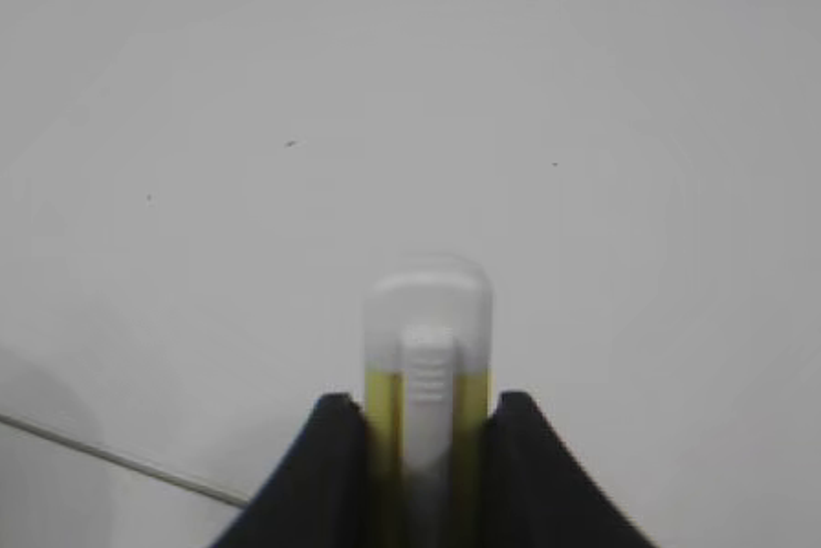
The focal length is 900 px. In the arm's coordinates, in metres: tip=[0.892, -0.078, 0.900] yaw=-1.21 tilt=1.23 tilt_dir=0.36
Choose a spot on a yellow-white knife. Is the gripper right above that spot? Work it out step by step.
Yellow-white knife: pixel (424, 358)
Where the gripper would land: (418, 419)
Offset right in the image: about 0.001 m
Offset up in the image: about -0.001 m
Image right, in the arm's axes = (cos(yaw), sin(yaw)) = (cos(-1.21), sin(-1.21)) = (0.353, -0.936)
Image up, in the arm's axes = (-sin(yaw), cos(yaw)) = (0.936, 0.353)
Move = offset right * image right + offset up * image up = 0.001 * (0.353, -0.936) + (-0.001) * (0.936, 0.353) = (-0.001, -0.001) m
New position = tip + move = (0.892, -0.078) + (-0.001, -0.001) = (0.891, -0.079) m
Distance to move = sqrt((-0.001)^2 + (-0.001)^2) = 0.001 m
Lined up (within 0.02 m)? 0.001 < 0.02, so yes
